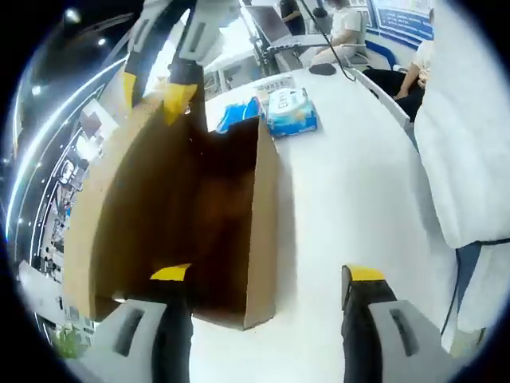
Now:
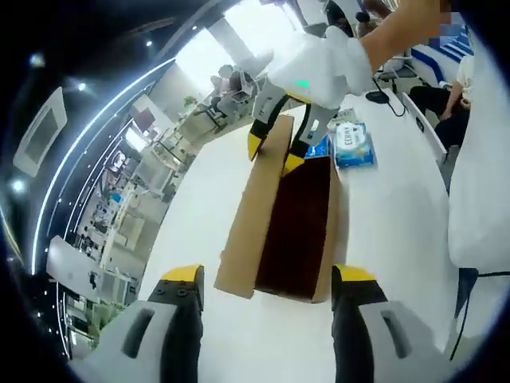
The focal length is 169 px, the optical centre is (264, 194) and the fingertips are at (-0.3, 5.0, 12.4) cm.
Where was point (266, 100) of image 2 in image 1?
[143, 25]
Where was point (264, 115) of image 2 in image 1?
[139, 43]
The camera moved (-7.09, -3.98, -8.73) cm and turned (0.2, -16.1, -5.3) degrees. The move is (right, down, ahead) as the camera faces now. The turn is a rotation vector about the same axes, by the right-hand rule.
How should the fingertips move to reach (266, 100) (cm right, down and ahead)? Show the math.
Match in image 1: (143, 25)
Lens distortion: too large to triangulate
Depth by eye ~ 18.0 cm
Right of the camera ~ 0.3 cm
Down from the camera ~ -11.2 cm
From the fingertips = (right, down, depth) - fingertips = (0.3, -11.2, 18.0) - (-0.3, 5.0, 12.4) = (0.6, -16.2, 5.6) cm
Between the fingers? no
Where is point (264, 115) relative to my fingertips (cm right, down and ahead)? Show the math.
Match in image 1: (139, 43)
Lens distortion: too large to triangulate
Depth by eye ~ 19.3 cm
Right of the camera ~ 0.0 cm
Down from the camera ~ -9.9 cm
From the fingertips = (right, down, depth) - fingertips = (0.0, -9.9, 19.3) - (-0.3, 5.0, 12.4) = (0.3, -14.9, 6.9) cm
Between the fingers? no
